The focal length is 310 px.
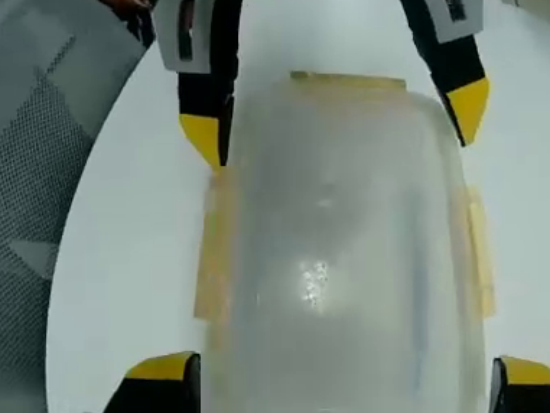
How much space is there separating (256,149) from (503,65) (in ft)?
0.971

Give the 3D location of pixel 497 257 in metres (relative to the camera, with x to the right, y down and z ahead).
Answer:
(0.155, 0.037, 0.171)

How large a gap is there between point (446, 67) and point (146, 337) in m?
0.222

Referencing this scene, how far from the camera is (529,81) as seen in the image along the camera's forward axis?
239 mm

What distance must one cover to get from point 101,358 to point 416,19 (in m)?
0.262

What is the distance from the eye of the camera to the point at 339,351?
16.0 cm

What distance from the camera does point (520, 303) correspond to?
155mm

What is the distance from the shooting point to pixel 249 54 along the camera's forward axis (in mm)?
263

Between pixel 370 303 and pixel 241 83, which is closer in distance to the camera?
pixel 370 303

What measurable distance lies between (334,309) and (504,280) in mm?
125

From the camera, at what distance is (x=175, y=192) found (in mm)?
211

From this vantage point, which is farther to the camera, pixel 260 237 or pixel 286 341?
pixel 260 237

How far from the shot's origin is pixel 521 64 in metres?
0.251

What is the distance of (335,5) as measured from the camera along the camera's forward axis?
0.294 metres

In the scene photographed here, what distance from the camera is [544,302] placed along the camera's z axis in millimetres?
152

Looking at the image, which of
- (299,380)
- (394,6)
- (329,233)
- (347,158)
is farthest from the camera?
(394,6)

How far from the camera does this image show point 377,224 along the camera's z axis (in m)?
0.184

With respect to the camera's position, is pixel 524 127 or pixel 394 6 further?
pixel 394 6

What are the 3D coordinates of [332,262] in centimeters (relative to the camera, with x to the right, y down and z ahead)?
(3.4, 3.4, 17.9)

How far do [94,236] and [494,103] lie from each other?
370 millimetres

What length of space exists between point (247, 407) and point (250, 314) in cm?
5.9

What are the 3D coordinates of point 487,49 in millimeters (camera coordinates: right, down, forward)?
(239, -192, 259)

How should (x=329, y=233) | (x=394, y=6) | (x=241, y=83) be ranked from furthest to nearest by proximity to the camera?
(x=394, y=6) → (x=241, y=83) → (x=329, y=233)
